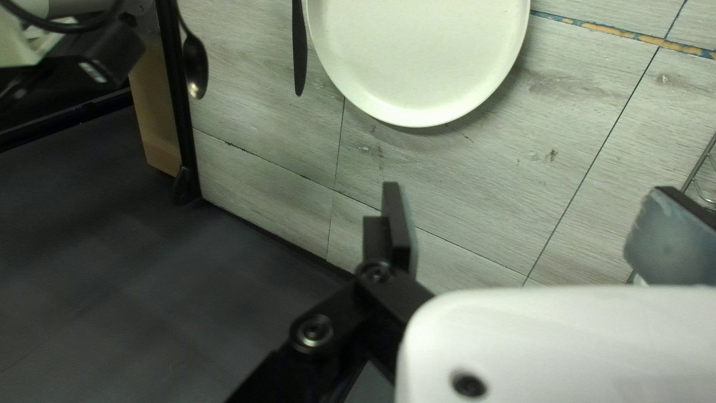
By how much does the camera's distance to point (252, 148) exceed its distance to point (426, 77), in millimeters? Leave out the unit.
220

Tell me the distance from the camera to point (158, 294). (Unit: millimeters) Leave out the unit.
705

I want to know how far point (95, 363) is from the camera. (Unit: millimeters) Leave out the unit.
603

From the camera, how far is point (34, 231), in millimeters? Leave out the unit.
739

So is point (635, 248) further from the camera than 65 millimeters, would you say? Write 1 for yes and 0 for no.
1

Need depth of point (273, 383) from the camera. (Unit: millimeters) Leave out the unit.
88

